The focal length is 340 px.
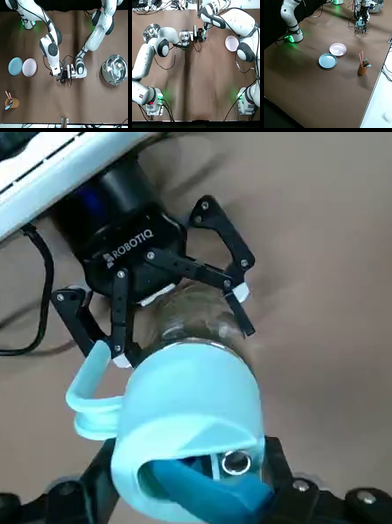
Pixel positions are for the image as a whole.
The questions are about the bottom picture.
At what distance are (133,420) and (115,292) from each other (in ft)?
0.48

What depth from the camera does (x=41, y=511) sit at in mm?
98

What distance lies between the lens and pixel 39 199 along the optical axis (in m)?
0.17

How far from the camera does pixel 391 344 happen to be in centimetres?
32.8

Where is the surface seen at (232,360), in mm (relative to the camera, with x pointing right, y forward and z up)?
(17, 158, -15)

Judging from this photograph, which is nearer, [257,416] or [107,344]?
[257,416]

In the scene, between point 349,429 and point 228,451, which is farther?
point 349,429

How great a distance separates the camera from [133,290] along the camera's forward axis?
0.26 m

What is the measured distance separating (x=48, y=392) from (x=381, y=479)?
361mm

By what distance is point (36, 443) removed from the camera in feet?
1.15

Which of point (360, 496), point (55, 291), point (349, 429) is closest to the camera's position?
point (360, 496)

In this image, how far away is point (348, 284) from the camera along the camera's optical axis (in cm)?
31.7

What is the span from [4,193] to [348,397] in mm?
330

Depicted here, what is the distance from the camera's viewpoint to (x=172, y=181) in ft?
0.99

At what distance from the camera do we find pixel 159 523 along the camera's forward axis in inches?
14.48

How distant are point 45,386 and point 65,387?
0.063 ft

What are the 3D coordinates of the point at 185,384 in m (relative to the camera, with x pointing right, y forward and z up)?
(-0.004, 0.134, -0.022)

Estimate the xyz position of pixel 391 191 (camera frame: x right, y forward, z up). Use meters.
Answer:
(0.179, 0.301, 0.125)

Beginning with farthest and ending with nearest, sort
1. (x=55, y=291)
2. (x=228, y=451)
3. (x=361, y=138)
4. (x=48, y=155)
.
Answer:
(x=361, y=138) → (x=55, y=291) → (x=48, y=155) → (x=228, y=451)

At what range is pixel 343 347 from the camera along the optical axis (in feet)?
1.08

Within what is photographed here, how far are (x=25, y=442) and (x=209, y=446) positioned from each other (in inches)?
11.83

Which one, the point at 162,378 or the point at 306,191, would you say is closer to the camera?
the point at 162,378

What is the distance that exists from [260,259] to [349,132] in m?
0.14
